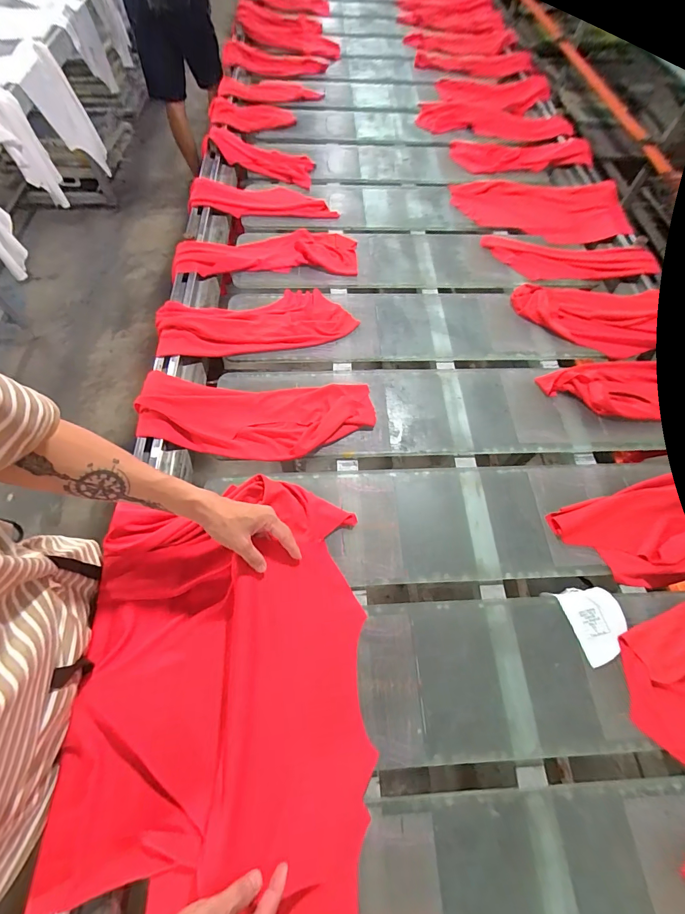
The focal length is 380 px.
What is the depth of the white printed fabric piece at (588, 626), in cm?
58.5
